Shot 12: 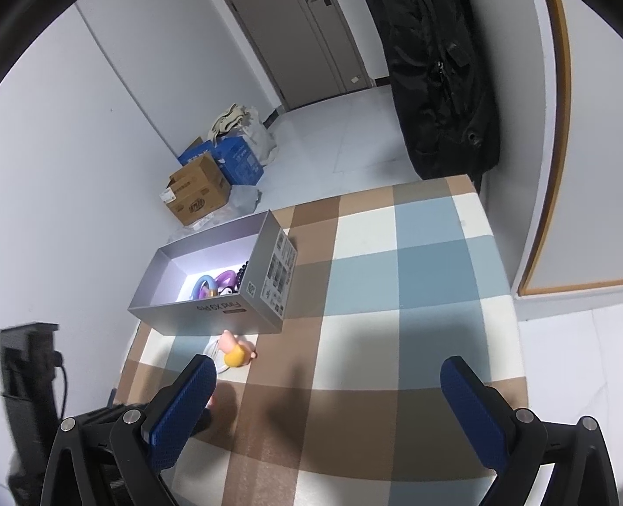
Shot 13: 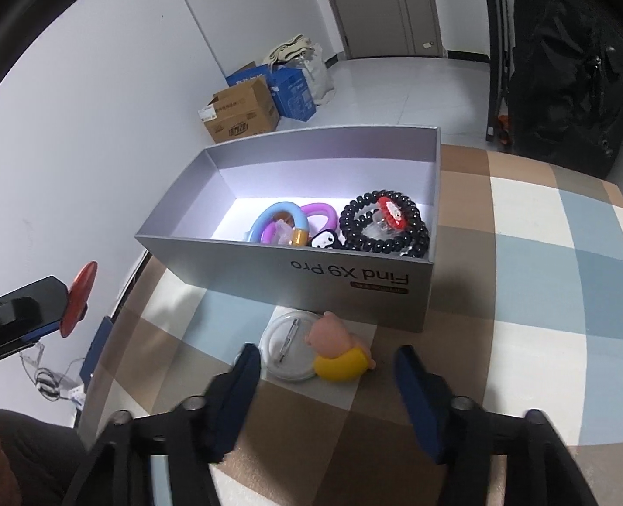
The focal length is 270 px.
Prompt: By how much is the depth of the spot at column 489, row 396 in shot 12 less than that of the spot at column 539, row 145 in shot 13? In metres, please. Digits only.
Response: 0.214

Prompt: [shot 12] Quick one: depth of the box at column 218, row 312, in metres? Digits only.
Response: 0.214

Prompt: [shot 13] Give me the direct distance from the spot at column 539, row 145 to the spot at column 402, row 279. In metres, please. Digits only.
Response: 0.405

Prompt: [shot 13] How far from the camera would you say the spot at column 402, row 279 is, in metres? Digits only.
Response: 0.093

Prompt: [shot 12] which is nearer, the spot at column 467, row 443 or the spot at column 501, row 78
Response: spot at column 467, row 443

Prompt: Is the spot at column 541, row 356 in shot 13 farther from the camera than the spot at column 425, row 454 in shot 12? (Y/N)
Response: N

